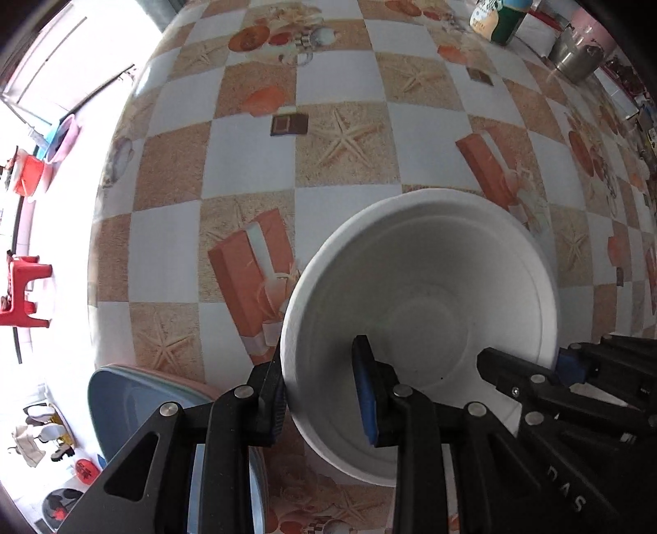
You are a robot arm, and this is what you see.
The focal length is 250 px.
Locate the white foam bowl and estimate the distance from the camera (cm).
<423, 279>, 13cm
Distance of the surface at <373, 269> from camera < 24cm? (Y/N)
Y
